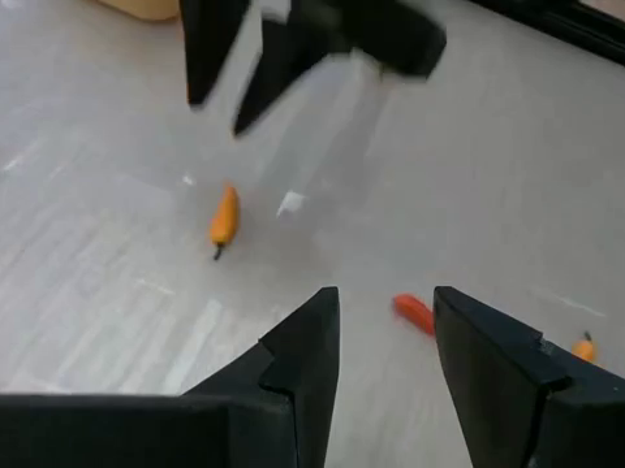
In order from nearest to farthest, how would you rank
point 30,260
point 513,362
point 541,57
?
point 513,362 → point 30,260 → point 541,57

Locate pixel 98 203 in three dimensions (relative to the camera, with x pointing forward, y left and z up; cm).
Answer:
(31.3, 15.2, 2.2)

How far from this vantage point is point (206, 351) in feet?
0.904

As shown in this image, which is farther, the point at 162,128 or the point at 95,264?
the point at 162,128

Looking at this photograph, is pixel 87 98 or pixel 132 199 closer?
pixel 132 199

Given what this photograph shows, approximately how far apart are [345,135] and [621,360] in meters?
0.293

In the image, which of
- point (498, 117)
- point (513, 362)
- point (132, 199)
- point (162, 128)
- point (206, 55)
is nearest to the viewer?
point (513, 362)

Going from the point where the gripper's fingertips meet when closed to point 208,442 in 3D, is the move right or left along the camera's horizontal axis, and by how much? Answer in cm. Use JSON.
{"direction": "left", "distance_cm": 2.8}

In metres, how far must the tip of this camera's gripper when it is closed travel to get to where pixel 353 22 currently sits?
0.130

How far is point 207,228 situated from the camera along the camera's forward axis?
1.036 feet

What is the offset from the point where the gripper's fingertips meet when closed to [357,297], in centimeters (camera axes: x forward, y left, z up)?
(19.9, -1.4, -2.6)

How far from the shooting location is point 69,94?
353 mm

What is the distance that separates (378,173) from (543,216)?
0.158 m

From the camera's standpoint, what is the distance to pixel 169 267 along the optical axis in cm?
29.8

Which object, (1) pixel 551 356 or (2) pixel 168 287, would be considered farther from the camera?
(2) pixel 168 287

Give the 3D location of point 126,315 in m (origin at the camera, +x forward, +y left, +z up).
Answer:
(0.280, 0.118, -0.052)

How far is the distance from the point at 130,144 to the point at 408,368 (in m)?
0.269

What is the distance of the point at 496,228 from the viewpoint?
354 mm

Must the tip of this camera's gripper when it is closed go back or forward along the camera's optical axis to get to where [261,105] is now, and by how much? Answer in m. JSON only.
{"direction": "forward", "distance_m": 0.131}

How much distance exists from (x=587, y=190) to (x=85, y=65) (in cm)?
47.1

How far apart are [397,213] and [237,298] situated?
0.479 ft

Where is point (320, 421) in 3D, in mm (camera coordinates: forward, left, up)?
(80, -2, -36)

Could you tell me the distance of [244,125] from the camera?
0.818ft

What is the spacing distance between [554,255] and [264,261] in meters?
0.247

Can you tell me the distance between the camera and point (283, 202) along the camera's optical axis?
335 mm

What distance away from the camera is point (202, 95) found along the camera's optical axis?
255mm

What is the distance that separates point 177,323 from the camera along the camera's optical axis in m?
0.282
